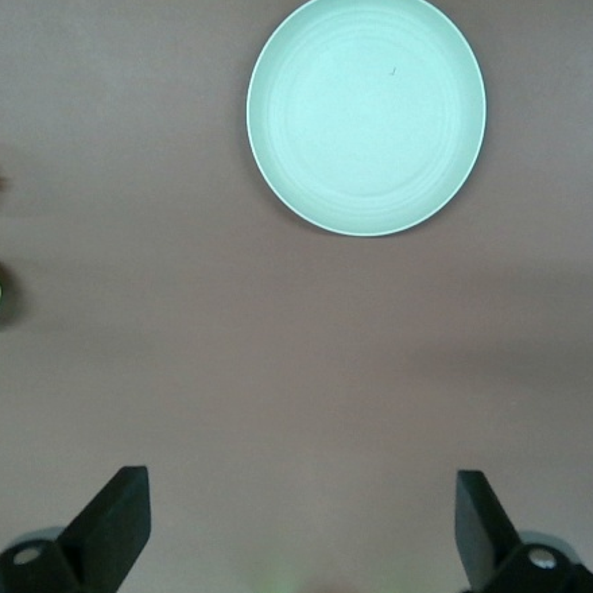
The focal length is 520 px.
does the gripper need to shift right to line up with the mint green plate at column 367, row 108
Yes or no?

Yes.

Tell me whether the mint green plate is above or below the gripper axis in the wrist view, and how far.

Up: 197 millimetres.

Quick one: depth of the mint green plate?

Approx. 508 millimetres.

